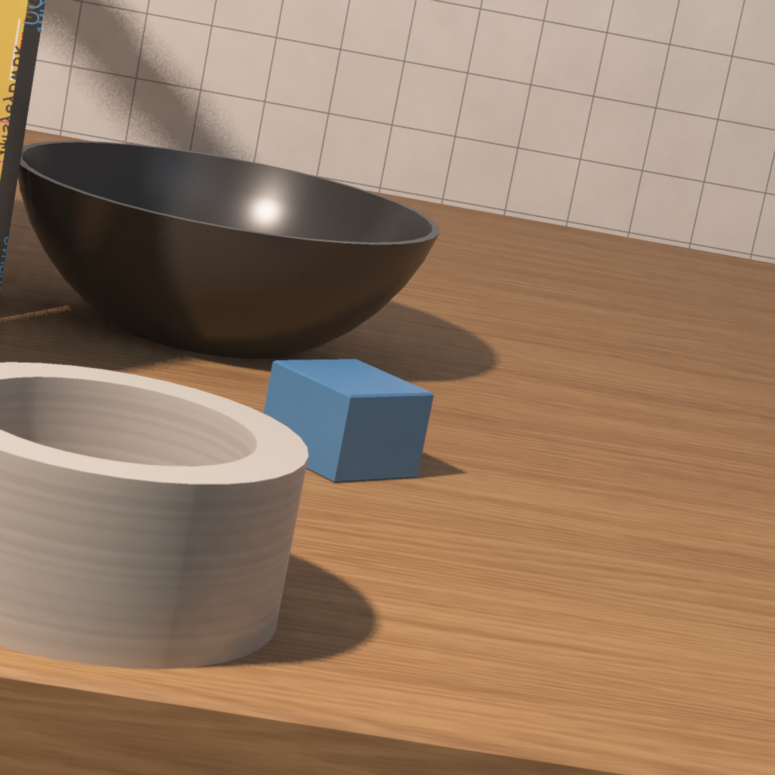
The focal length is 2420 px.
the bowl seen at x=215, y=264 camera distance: 875 mm
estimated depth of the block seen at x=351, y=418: 780 mm
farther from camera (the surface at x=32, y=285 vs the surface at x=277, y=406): the surface at x=32, y=285
